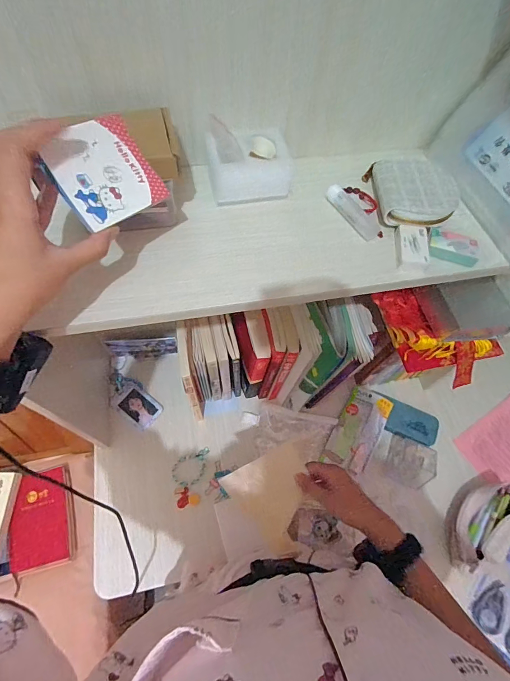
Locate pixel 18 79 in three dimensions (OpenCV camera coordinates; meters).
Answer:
(-0.237, -0.262, 0.350)

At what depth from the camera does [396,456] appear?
2.365ft

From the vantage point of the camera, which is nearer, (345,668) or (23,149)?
(345,668)

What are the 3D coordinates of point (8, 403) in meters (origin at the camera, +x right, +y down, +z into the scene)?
(-0.220, 0.056, 0.312)

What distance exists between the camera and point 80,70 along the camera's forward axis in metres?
0.357

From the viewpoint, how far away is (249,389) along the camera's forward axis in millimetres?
815

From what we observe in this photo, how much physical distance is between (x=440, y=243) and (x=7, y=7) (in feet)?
1.565

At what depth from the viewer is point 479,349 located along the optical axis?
57.6 cm

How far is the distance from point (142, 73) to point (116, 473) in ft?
2.222

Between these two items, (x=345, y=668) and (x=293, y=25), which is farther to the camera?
(x=293, y=25)

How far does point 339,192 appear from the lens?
415mm

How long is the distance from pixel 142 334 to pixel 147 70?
51.3 centimetres

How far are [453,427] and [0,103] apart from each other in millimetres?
941

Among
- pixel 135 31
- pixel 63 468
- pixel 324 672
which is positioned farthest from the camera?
pixel 63 468

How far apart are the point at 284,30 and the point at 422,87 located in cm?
19.3

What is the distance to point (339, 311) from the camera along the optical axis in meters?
0.589

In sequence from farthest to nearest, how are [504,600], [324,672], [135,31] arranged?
[504,600] > [135,31] > [324,672]

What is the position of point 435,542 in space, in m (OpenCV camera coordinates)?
(0.347, 0.387, 0.668)

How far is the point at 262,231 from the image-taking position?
1.383 ft

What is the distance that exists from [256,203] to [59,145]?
8.53 inches

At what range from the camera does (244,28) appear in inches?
13.66

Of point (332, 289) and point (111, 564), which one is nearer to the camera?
point (332, 289)

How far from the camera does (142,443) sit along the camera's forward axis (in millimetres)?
753
